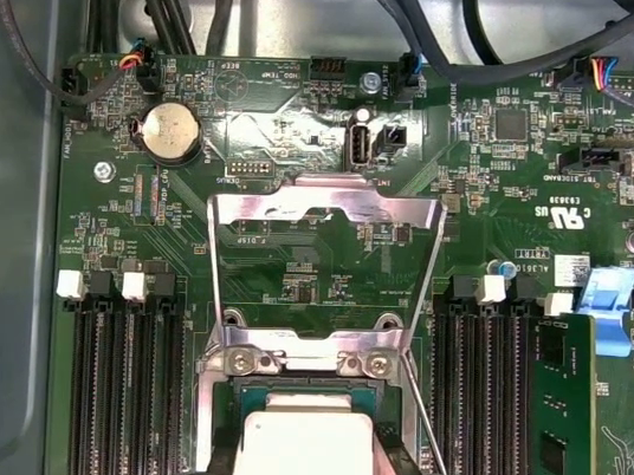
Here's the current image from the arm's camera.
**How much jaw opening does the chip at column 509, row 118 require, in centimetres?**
1.1 centimetres

